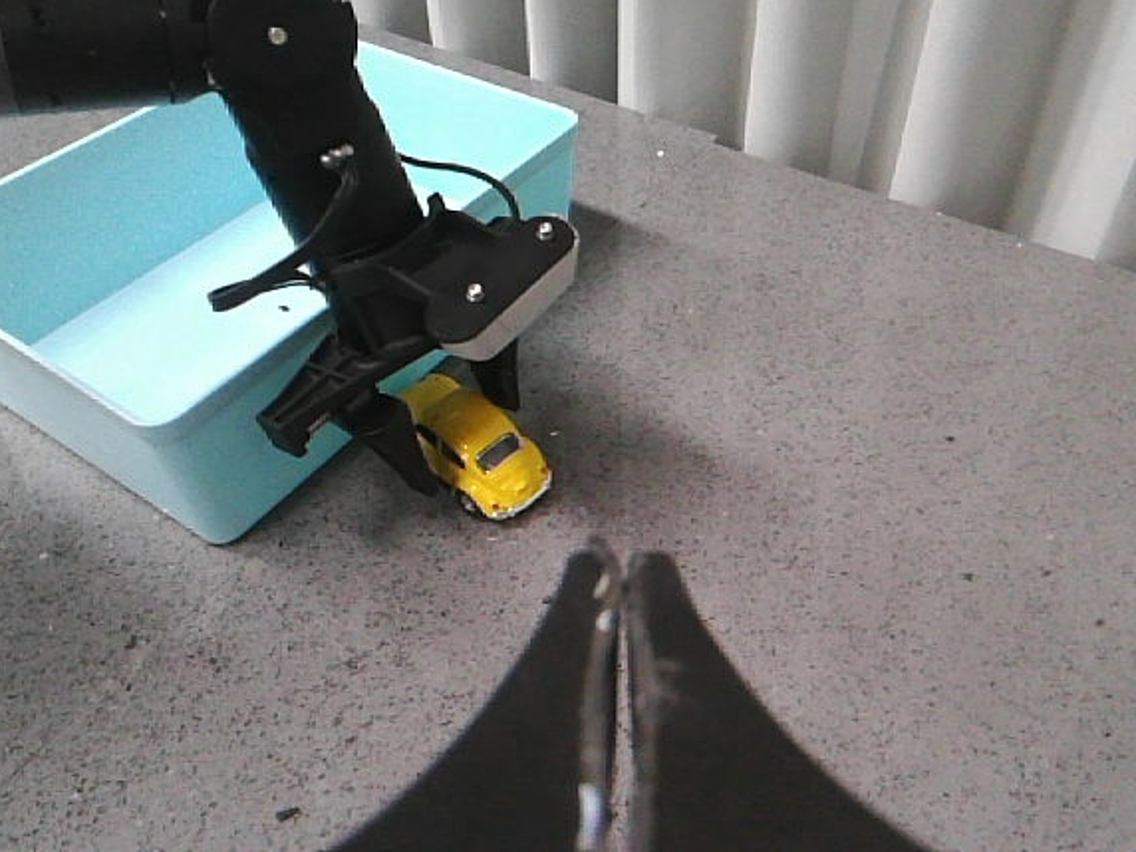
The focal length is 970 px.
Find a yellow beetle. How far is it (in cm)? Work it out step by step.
Location: (495, 469)
Endpoints: (435, 473), (508, 415)
Size in the image = √((508 − 435)² + (473 − 415)²) = 93 px
True size ≈ 4.8 cm
Depth = focal length × true size / size in the image = 970 × 4.8 / 93 = 50.1 cm
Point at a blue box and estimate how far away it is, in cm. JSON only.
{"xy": [106, 241], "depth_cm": 61.9}
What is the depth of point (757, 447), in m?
0.533
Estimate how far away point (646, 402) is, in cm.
56.1
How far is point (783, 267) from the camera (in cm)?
65.2
